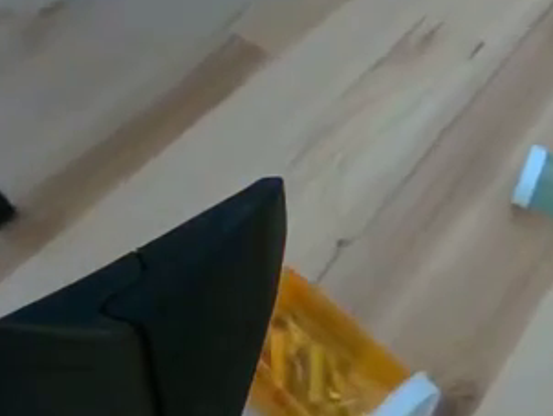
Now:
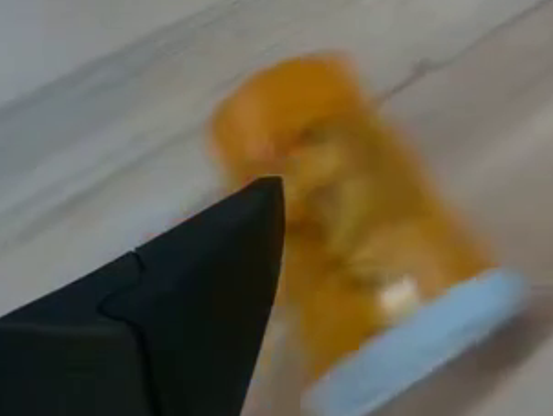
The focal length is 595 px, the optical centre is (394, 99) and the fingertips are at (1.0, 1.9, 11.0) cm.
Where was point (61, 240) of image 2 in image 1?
out of view
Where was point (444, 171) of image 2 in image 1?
[370, 319]
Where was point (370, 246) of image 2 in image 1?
[335, 390]
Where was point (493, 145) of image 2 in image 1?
[402, 288]
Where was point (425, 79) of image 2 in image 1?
[343, 255]
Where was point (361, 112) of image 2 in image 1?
[310, 297]
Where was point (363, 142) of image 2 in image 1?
[316, 318]
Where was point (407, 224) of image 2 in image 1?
[354, 372]
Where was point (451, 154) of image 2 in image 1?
[374, 306]
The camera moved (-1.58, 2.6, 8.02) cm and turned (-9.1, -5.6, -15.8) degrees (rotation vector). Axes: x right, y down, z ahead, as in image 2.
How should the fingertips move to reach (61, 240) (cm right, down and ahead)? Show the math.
In image 1: out of view, so can't triangulate
Estimated depth ≈ 14.2 cm
Right of the camera = (x - centre x) · depth / focal length = (61 - 394) · 14.2 / 595 = -7.9 cm
Down from the camera = (y - centre y) · depth / focal length = (240 - 99) · 14.2 / 595 = 3.4 cm
From the fingertips = (right, down, depth) - fingertips = (-7.9, 3.4, 14.2) - (1.0, 1.9, 11.0) = (-8.9, 1.5, 3.2) cm
Between the fingers? no
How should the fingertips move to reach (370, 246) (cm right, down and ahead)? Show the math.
In image 1: (335, 390)
Lens distortion: small
Without the rotation = (335, 390) rotated by (9.1, 5.6, 15.8) degrees = (335, 262)
Parallax in x = 335 - 370 = -35 px
Pixels from centre = 335 - 394 = -59 px
Depth = (focal length · move right - pixels from centre · move ahead) / parallax = (595 · (-1.58) - (-59) · 8.02) / (-35) = (-940.1 - (-473.18)) / (-35) = -466.92 / (-35) = 13.3 cm
Right of the camera = (x - centre x) · depth / focal length = (370 - 394) · 13.3 / 595 = -0.5 cm
Down from the camera = (y - centre y) · depth / focal length = (246 - 99) · 13.3 / 595 = 3.3 cm
From the fingertips = (right, down, depth) - fingertips = (-0.5, 3.3, 13.3) - (1.0, 1.9, 11.0) = (-1.5, 1.4, 2.3) cm
Between the fingers? no
